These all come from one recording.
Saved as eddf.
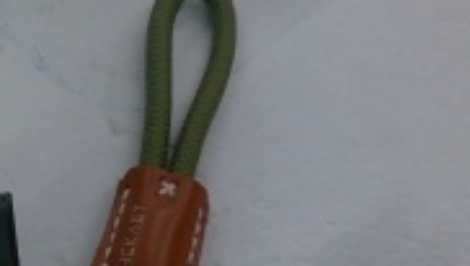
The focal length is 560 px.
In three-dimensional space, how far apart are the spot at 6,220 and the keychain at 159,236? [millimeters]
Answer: 43 mm
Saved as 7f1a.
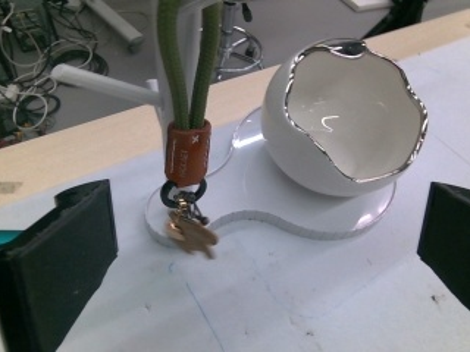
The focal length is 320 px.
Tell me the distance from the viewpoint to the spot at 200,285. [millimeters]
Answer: 249 mm
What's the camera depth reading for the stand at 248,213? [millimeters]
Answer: 281 mm
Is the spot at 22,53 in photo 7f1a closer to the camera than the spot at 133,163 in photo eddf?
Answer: no
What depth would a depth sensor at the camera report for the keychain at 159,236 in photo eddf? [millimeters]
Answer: 128 mm
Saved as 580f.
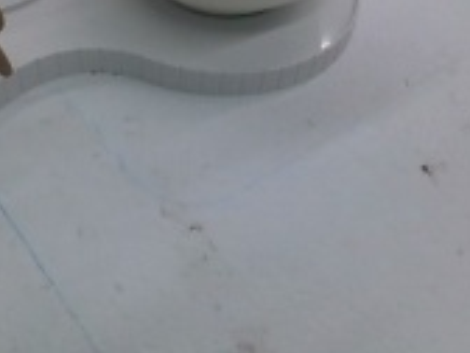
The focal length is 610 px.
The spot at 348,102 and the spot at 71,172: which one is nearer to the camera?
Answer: the spot at 71,172
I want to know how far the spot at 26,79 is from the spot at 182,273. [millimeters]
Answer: 123 mm
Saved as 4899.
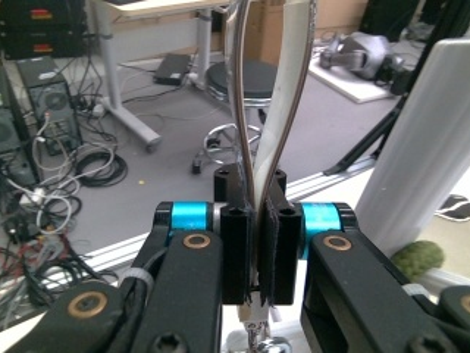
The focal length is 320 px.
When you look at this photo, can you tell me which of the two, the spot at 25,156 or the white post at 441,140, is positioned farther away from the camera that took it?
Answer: the spot at 25,156
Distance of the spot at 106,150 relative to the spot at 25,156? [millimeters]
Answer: 345 mm
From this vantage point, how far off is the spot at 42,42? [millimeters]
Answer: 2124 mm
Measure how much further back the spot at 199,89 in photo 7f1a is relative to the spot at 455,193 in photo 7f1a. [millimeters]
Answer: 67 mm
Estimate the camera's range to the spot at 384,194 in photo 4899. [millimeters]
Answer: 93 mm
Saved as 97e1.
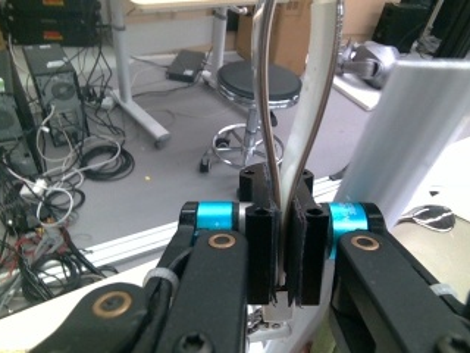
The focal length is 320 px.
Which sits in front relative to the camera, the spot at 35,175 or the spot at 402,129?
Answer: the spot at 402,129
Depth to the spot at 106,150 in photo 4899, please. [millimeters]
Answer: 1441 mm
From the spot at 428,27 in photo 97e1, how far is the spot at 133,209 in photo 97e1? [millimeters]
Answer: 3338 mm
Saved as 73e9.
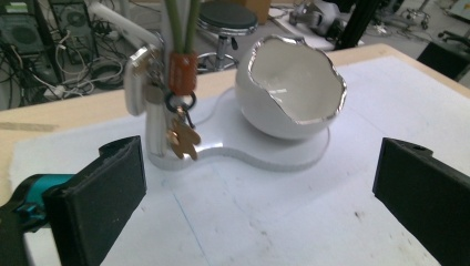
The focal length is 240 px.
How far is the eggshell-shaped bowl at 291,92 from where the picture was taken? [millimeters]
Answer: 346 mm
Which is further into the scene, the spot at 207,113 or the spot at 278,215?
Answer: the spot at 207,113
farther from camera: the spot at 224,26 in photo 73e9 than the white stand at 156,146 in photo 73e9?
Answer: yes
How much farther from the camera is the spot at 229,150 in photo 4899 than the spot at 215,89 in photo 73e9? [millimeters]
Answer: 1035 mm
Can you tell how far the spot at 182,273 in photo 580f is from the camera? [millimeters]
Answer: 241 mm
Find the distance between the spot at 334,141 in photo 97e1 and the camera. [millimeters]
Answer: 1750 mm
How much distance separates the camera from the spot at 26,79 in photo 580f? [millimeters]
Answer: 282 mm
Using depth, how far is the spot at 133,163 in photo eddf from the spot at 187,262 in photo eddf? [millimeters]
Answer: 35 mm
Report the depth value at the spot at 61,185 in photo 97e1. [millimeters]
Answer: 1239 mm
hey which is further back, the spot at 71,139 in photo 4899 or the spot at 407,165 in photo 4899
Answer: the spot at 71,139 in photo 4899
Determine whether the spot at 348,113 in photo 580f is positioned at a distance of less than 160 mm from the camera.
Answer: no
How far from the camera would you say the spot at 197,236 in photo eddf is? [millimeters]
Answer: 134 mm
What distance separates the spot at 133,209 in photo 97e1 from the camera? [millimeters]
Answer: 1211 mm
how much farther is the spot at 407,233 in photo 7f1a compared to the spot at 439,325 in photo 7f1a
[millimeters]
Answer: 45 mm
